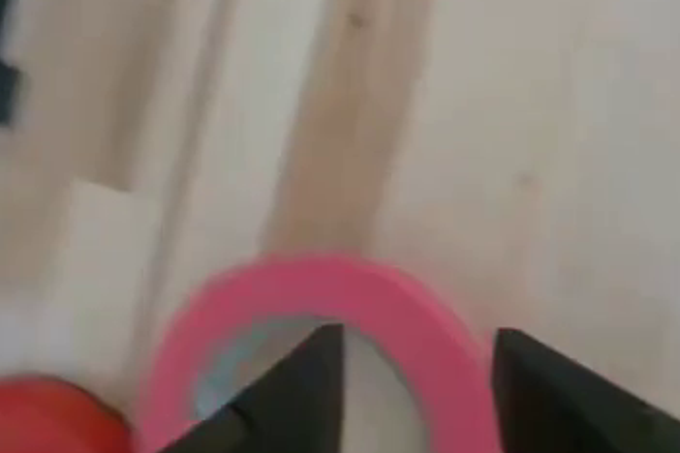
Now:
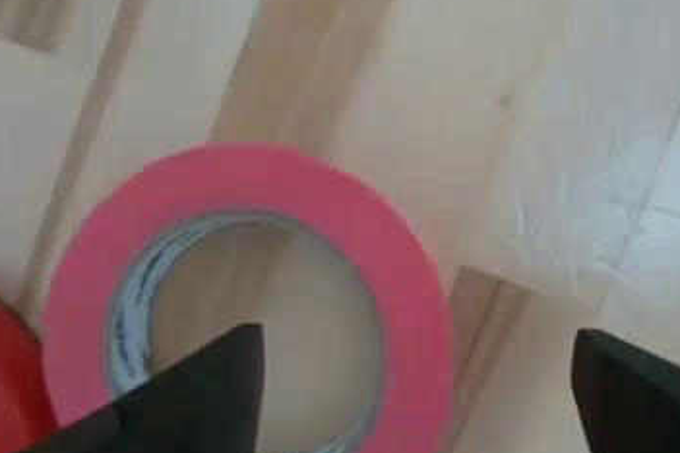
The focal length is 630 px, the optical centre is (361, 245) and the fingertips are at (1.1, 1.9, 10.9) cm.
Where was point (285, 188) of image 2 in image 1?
[325, 293]
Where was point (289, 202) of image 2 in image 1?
[335, 305]
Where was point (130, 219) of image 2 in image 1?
[198, 334]
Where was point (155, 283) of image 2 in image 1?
[230, 383]
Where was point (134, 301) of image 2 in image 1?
[209, 402]
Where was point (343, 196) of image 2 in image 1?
[377, 294]
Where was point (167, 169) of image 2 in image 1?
[230, 283]
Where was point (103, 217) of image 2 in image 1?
[180, 331]
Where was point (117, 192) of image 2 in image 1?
[190, 307]
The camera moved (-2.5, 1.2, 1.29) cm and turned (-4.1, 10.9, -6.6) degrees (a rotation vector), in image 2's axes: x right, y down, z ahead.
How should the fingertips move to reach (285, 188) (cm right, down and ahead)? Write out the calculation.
In image 1: (325, 293)
Lens distortion: small
Corrected for the turn = (325, 293) rotated by (4.1, -10.9, 6.6) degrees = (200, 237)
Parallax in x = 200 − 285 = -85 px
Pixels from centre = 200 − 361 = -161 px
Depth = (focal length × move right − pixels from centre × move ahead) ÷ parallax = (630 × (-2.5) − (-161) × 1.29) ÷ (-85) = (-1575 − (-207.69)) ÷ (-85) = -1367.31 ÷ (-85) = 16.1 cm
Right of the camera = (x − centre x) × depth ÷ focal length = (285 − 361) × 16.1 ÷ 630 = -1.9 cm
Down from the camera = (y − centre y) × depth ÷ focal length = (188 − 245) × 16.1 ÷ 630 = -1.5 cm
Offset = (right, down, depth) − fingertips = (-1.9, -1.5, 16.1) − (1.1, 1.9, 10.9) = (-3.0, -3.4, 5.2) cm
If I closed now, would that point be between the fingertips? no
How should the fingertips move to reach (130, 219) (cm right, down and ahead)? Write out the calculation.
In image 1: (198, 334)
Lens distortion: small
Corrected for the turn = (198, 334) rotated by (4.1, -10.9, 6.6) degrees = (56, 265)
Parallax in x = 56 − 130 = -74 px
Pixels from centre = 56 − 361 = -305 px
Depth = (focal length × move right − pixels from centre × move ahead) ÷ parallax = (630 × (-2.5) − (-305) × 1.29) ÷ (-74) = (-1575 − (-393.45)) ÷ (-74) = -1181.55 ÷ (-74) = 16.0 cm
Right of the camera = (x − centre x) × depth ÷ focal length = (130 − 361) × 16.0 ÷ 630 = -5.9 cm
Down from the camera = (y − centre y) × depth ÷ focal length = (219 − 245) × 16.0 ÷ 630 = -0.7 cm
Offset = (right, down, depth) − fingertips = (-5.9, -0.7, 16.0) − (1.1, 1.9, 10.9) = (-7.0, -2.6, 5.1) cm
If I closed now, would that point be between the fingertips? no
